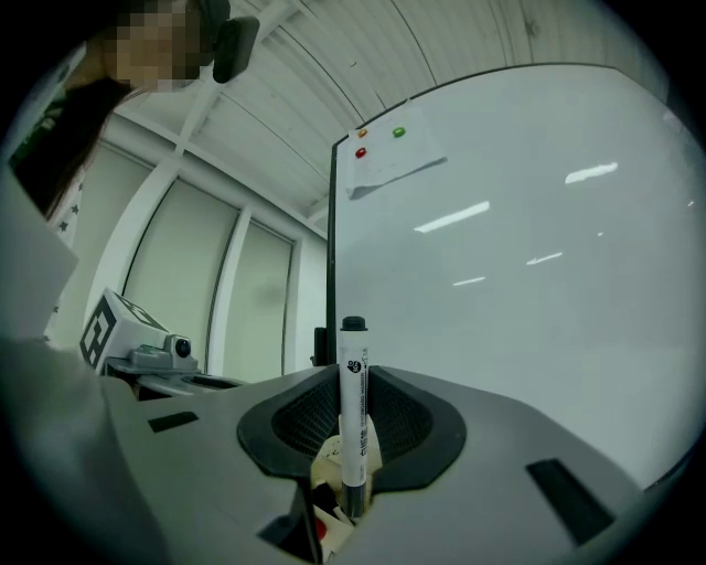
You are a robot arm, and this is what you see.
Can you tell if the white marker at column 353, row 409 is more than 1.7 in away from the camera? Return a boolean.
True
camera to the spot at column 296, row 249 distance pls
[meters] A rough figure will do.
2.14 m
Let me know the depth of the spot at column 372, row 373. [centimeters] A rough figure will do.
10 cm
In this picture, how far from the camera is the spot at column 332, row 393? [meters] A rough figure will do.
0.09 m
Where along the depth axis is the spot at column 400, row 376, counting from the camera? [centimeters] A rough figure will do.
9 cm
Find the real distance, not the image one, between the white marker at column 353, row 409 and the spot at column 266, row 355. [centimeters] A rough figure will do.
205 cm
